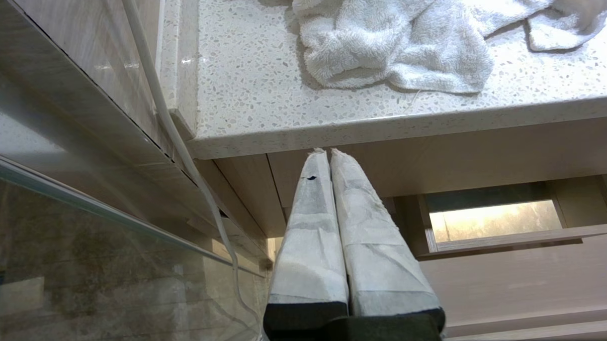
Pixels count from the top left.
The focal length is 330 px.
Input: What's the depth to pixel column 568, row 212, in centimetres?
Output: 79 cm
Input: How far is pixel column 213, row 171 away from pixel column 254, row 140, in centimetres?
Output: 11 cm
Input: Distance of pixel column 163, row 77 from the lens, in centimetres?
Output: 22 cm
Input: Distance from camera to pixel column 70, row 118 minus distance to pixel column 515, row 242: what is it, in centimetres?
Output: -52 cm
